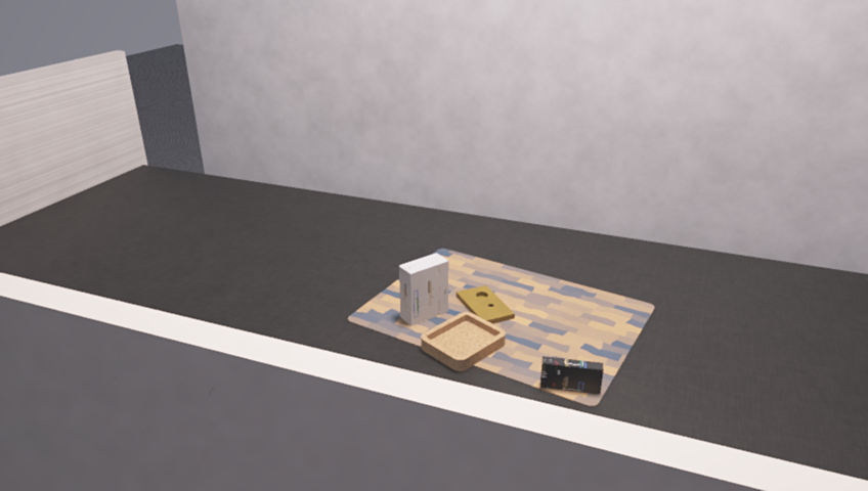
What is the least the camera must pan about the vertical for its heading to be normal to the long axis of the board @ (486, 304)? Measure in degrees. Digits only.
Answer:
67
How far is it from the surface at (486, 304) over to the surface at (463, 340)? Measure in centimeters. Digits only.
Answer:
9
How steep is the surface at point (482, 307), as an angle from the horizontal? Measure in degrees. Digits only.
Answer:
1
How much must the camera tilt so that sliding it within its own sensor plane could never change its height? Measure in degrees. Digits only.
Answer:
64
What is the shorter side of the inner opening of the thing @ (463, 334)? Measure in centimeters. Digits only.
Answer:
6
